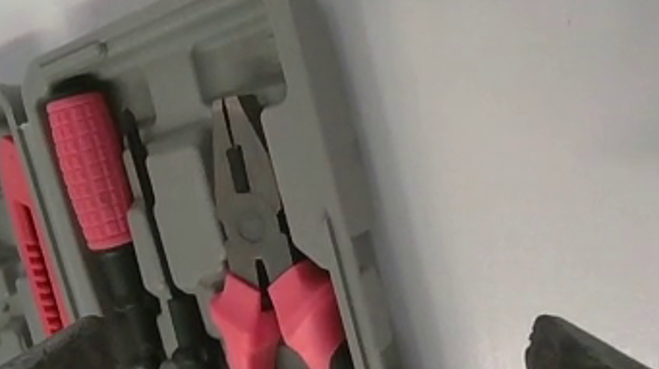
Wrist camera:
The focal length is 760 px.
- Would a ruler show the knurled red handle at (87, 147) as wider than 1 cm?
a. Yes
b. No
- a
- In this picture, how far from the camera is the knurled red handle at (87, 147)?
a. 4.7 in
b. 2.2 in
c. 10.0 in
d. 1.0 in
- c
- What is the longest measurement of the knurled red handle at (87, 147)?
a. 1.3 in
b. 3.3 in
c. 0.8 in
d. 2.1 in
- d
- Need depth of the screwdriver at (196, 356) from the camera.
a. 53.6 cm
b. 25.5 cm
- b
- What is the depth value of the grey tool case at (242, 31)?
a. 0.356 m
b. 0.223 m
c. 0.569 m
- b
